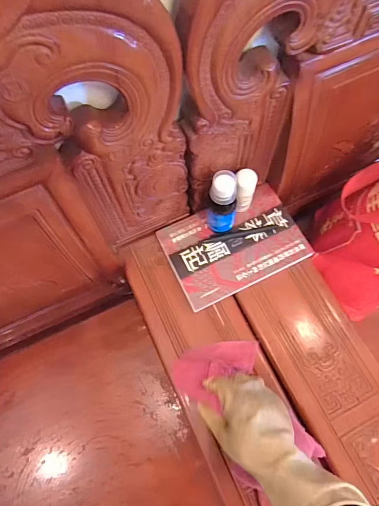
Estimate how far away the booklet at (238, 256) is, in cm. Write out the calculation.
Edge pixels: (174, 274), (291, 217)
Physical size ~ 22.8 cm
Size in the image = sqrt((291 - 174)**2 + (274 - 217)**2) = 130 px
Focal length ~ 350 px
Depth = focal length * physical size / size in the image = 350 * 22.8 / 130 = 61.4 cm
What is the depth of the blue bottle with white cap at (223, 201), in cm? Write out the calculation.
Edge pixels: (224, 170), (220, 233)
Physical size ~ 10.3 cm
Size in the image = sqrt((224 - 220)**2 + (233 - 170)**2) = 63 px
Depth = focal length * physical size / size in the image = 350 * 10.3 / 63 = 57.2 cm
